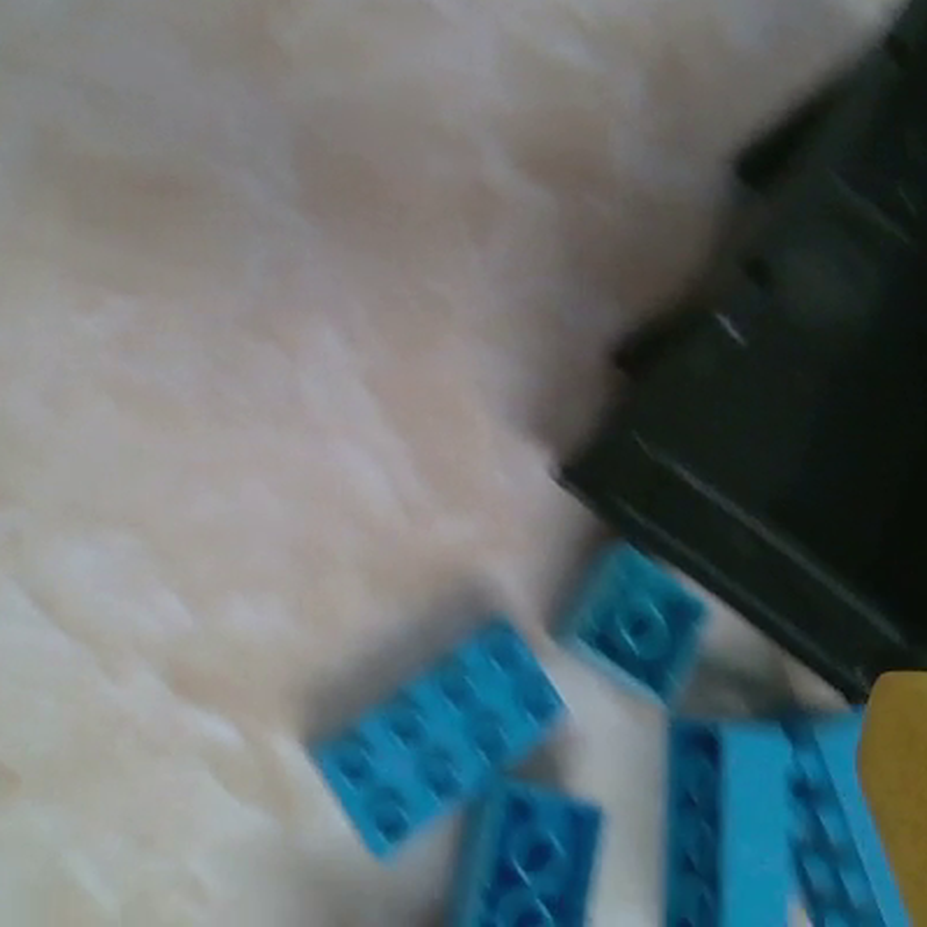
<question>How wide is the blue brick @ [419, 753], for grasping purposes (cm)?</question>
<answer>approximately 3.4 cm</answer>
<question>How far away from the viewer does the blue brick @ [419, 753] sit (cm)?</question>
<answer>approximately 23.4 cm</answer>
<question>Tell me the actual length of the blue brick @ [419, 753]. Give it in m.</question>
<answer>approximately 0.062 m</answer>
